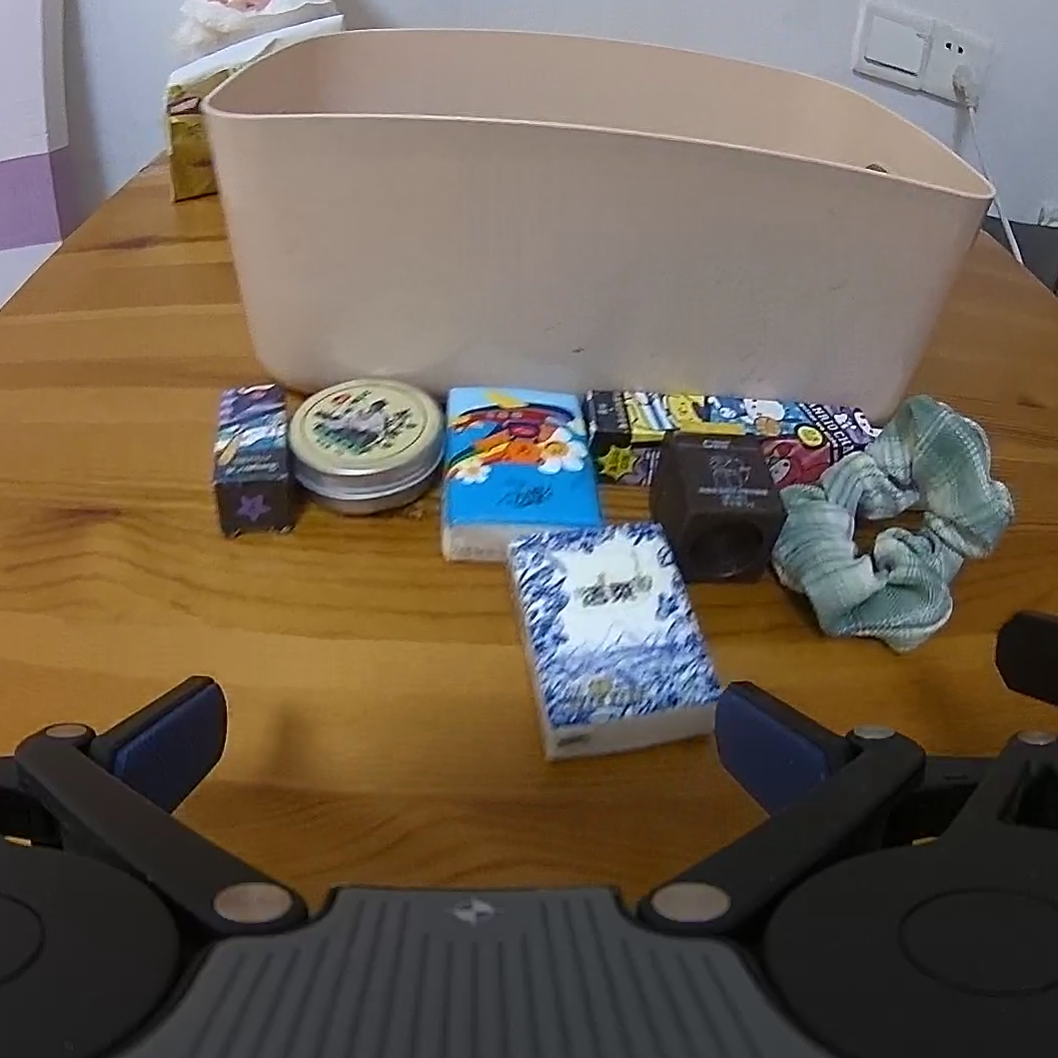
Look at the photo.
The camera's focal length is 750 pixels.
Q: What's the depth to the cartoon tissue pack at (518,470)? Measure in inches. Return JSON.
A: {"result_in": 9.0}
Q: From the camera's point of view, which is nearer: the dark cube at (717,505) or the colourful flat box at (739,412)? Return JSON.
A: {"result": "dark cube"}
Q: open gripper how much for the cartoon tissue pack at (518,470)? Measure in inches. Return JSON.
A: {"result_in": 1.8}
Q: So how far away from us is the round tin at (367,445) in this picture? Measure in inches. Return JSON.
A: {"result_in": 9.3}
Q: Between the wooden table at (73,495) and the blue-and-white tissue pack at (607,639), which is at greater depth? Return JSON.
A: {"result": "wooden table"}
